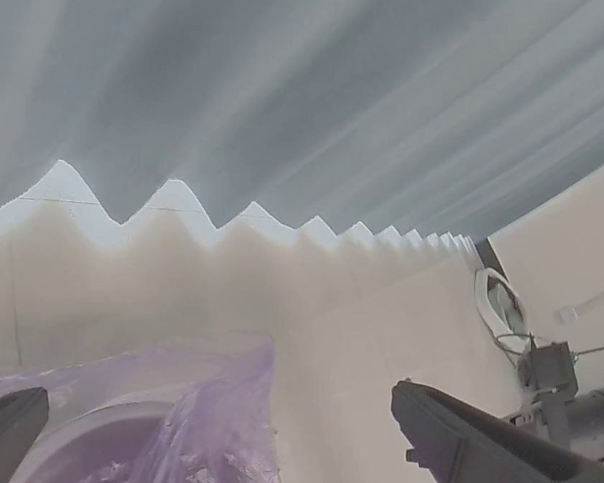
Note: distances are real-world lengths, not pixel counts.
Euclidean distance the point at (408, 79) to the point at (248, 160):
0.268 m.
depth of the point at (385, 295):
1.110 m.
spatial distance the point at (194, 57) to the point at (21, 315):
0.381 m.
